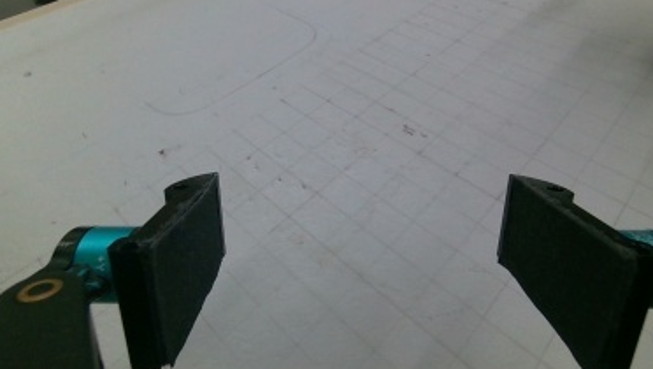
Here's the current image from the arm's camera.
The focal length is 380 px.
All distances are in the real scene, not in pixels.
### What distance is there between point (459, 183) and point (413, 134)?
4cm

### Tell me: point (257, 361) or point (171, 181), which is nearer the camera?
point (257, 361)

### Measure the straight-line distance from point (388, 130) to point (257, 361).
14cm

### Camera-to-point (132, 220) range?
19cm

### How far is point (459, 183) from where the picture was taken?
20cm

